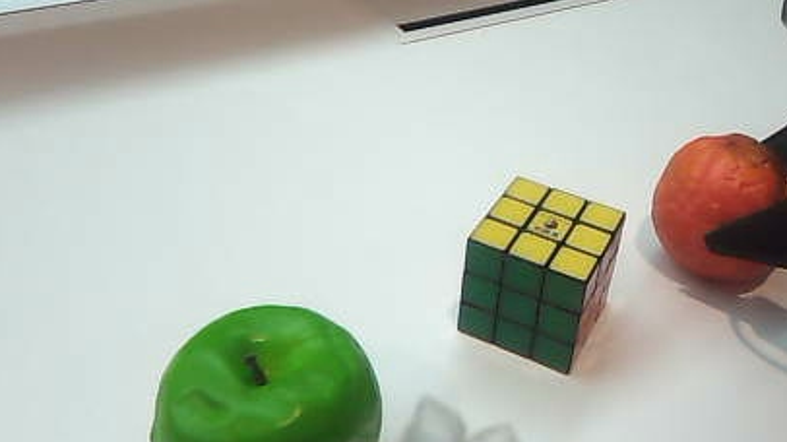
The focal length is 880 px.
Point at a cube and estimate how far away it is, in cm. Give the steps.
Location: (541, 251)
Endpoints: (509, 349), (565, 190)
Size in pixels = sqrt((565 - 509)**2 + (349 - 190)**2) = 169 px
Actual size ~ 7.9 cm
Depth = focal length * actual size / size in pixels = 880 * 7.9 / 169 = 41.1 cm
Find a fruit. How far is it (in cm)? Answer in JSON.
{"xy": [266, 396], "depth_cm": 29.2}
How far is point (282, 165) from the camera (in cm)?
51.6
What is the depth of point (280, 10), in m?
0.677
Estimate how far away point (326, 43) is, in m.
0.642
